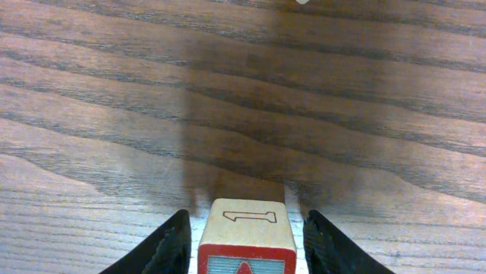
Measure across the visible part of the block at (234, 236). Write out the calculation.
Actual size ≈ 2.8 cm
Endpoints: (202, 236), (292, 236)
Apparent size = 292 − 202 = 90 px
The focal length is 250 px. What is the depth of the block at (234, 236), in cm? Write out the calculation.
Depth = focal length × actual size / apparent size = 250 × 2.8 / 90 = 7.8 cm
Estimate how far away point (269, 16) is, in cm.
8.6
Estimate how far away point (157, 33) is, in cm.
8.9
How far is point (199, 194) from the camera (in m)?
0.10
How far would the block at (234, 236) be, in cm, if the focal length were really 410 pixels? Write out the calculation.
Depth = focal length × actual size / apparent size = 410 × 2.8 / 90 = 12.8 cm
